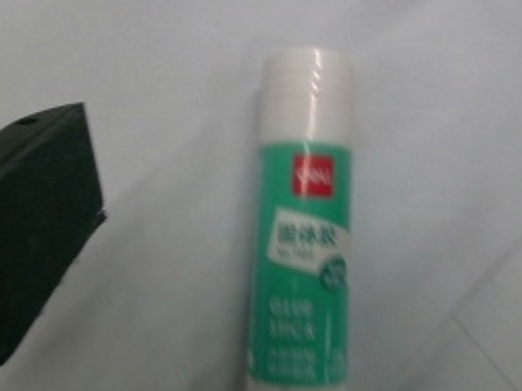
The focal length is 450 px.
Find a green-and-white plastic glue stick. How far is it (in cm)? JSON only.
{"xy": [302, 248], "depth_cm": 10.3}
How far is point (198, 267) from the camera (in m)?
0.125
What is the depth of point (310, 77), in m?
0.116
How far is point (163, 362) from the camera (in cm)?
12.0
